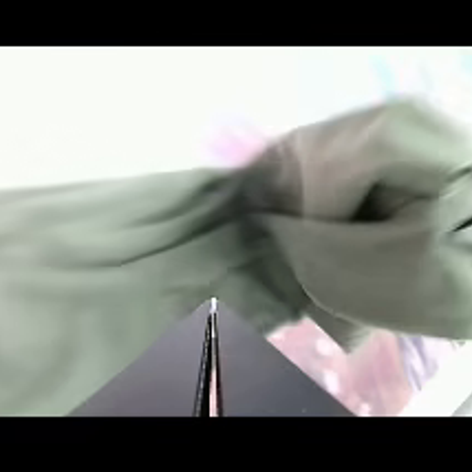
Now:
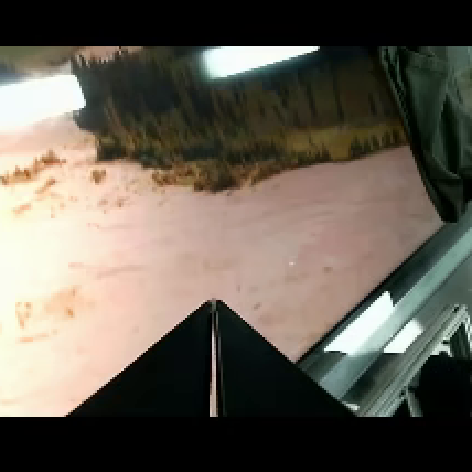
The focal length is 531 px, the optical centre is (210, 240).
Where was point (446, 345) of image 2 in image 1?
out of view
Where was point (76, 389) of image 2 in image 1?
out of view
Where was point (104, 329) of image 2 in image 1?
out of view
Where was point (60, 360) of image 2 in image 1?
out of view
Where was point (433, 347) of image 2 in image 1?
out of view
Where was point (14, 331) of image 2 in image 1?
out of view
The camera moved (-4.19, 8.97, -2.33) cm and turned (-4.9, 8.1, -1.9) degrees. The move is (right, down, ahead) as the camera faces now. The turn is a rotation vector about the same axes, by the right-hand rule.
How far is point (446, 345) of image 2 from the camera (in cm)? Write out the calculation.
In image 1: out of view, so can't triangulate
Estimated depth ≈ 84.5 cm
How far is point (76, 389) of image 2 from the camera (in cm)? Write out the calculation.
In image 1: out of view, so can't triangulate
Estimated depth ≈ 43.8 cm
